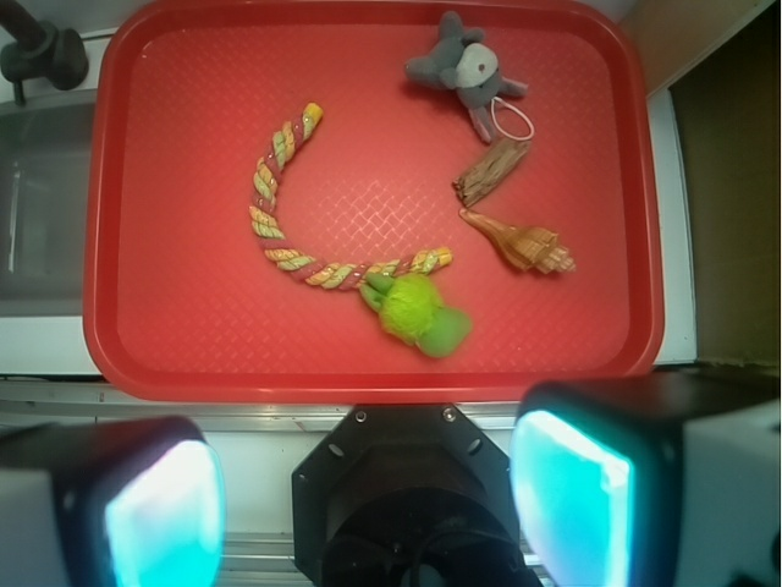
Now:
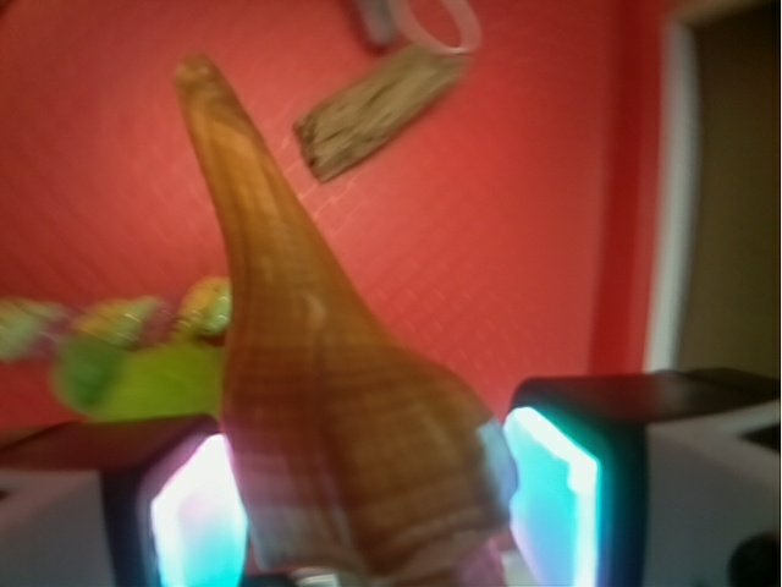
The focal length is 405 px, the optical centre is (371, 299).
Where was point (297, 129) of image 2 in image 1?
[454, 184]
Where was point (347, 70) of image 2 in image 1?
[474, 154]
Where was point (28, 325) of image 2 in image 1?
[346, 273]
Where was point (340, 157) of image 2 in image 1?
[476, 194]
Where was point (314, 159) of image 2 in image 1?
[464, 197]
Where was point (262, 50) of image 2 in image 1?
[435, 151]
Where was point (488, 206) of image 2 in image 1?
[551, 211]
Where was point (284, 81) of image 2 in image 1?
[446, 163]
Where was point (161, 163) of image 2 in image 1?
[395, 204]
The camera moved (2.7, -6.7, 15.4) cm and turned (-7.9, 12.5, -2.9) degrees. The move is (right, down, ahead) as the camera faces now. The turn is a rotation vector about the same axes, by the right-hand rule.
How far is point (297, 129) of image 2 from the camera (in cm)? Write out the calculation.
Match in image 1: (454, 184)
Lens distortion: small
Without the rotation = (454, 184) rotated by (7.9, -12.5, 2.9) degrees = (374, 126)
Disparity in x = 374 - 297 = 77 px
Pixels from centre = 374 - 371 = 3 px
Depth = (focal length * move right - pixels from centre * move ahead) / disparity = (405 * 2.7 - 3 * 15.4) / 77 = (1093.5 - 46.2) / 77 = 1047.3 / 77 = 13.6 cm
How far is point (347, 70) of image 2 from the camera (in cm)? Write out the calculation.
Match in image 1: (474, 154)
Lens distortion: small
Without the rotation = (474, 154) rotated by (7.9, -12.5, 2.9) degrees = (396, 97)
Disparity in x = 396 - 347 = 49 px
Pixels from centre = 396 - 371 = 25 px
Depth = (focal length * move right - pixels from centre * move ahead) / disparity = (405 * 2.7 - 25 * 15.4) / 49 = (1093.5 - 385) / 49 = 708.5 / 49 = 14.5 cm
